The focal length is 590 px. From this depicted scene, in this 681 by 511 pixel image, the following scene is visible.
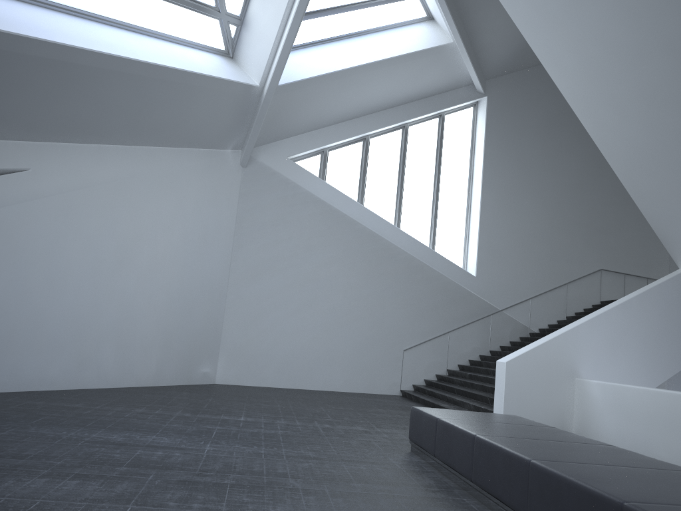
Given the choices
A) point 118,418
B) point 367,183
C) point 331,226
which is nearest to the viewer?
point 118,418

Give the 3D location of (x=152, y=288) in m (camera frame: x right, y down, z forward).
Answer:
(-3.98, 0.70, 12.49)

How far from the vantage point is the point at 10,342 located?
31.3ft

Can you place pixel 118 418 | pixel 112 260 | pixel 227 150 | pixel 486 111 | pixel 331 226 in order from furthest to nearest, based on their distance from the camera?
pixel 486 111
pixel 331 226
pixel 227 150
pixel 112 260
pixel 118 418

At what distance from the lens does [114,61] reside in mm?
9974

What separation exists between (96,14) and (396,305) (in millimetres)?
10461

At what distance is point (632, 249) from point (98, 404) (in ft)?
61.1

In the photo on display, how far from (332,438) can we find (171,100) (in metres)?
7.48

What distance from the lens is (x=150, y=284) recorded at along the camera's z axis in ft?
40.8

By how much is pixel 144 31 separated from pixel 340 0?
5192 mm

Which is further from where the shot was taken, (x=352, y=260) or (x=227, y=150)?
(x=352, y=260)

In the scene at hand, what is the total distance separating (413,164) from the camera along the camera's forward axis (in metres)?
18.3

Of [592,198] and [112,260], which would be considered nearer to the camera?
[112,260]

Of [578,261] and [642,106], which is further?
[578,261]

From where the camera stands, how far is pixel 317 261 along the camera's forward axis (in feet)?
52.6

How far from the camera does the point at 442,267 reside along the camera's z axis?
17.7 m

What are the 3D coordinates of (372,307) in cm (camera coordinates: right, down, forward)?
(91, 145, 1658)

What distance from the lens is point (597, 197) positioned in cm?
2052

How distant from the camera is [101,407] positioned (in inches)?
348

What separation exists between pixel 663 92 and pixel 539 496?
753 centimetres

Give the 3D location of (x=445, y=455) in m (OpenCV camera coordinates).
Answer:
(1.13, 2.14, 6.32)

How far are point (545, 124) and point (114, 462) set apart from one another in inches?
713

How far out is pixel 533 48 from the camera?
37.2ft
